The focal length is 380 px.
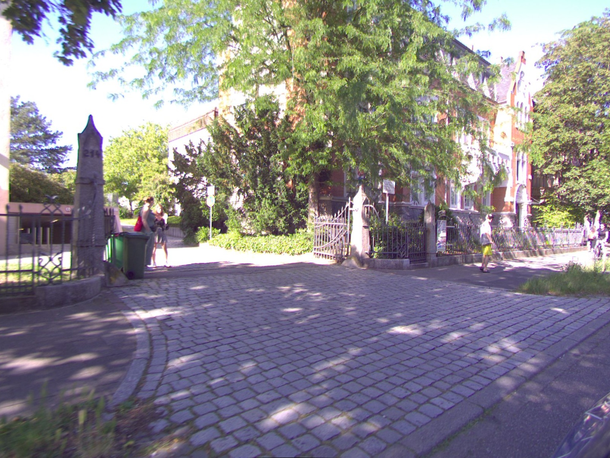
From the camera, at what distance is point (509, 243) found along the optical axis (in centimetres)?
2007

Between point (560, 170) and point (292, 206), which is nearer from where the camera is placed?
point (292, 206)

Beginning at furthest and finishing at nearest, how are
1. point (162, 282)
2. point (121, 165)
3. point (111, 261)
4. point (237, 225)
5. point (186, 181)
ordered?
point (121, 165) > point (186, 181) > point (237, 225) > point (111, 261) > point (162, 282)

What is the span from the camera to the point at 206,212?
19.9 meters

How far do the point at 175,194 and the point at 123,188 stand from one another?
39.8m

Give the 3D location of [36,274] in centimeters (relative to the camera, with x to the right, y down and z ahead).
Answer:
(-448, 74, 617)

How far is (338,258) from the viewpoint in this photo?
39.2 feet

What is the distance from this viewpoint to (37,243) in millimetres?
5188

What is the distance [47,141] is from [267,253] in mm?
37796

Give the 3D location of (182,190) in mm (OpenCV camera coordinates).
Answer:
(-6950, -2096, 21231)

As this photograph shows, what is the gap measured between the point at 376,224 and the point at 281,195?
4.56 metres

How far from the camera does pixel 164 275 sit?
26.3 feet

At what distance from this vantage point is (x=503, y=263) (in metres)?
13.9

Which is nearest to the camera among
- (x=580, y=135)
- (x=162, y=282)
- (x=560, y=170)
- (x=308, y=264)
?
(x=162, y=282)

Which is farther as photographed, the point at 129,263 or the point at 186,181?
the point at 186,181

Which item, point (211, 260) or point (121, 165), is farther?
point (121, 165)

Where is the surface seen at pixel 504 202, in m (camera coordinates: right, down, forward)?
(15.32, -2.00, 29.67)

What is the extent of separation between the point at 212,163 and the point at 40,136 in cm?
3410

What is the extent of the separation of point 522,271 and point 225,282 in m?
9.17

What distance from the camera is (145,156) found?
5760cm

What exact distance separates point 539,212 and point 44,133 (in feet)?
167

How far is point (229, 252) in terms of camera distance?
47.2 feet

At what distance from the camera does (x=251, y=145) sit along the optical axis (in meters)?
14.6
